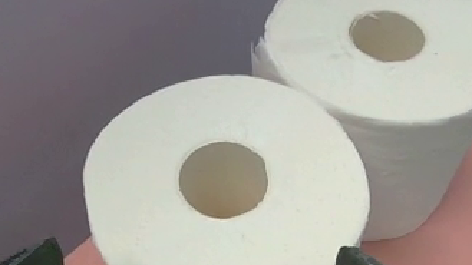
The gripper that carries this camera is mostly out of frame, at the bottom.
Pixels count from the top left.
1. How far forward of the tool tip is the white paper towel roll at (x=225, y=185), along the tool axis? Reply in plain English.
Looking down the gripper's axis, the fingertips are behind the white paper towel roll at (x=225, y=185) by 2.7 in.
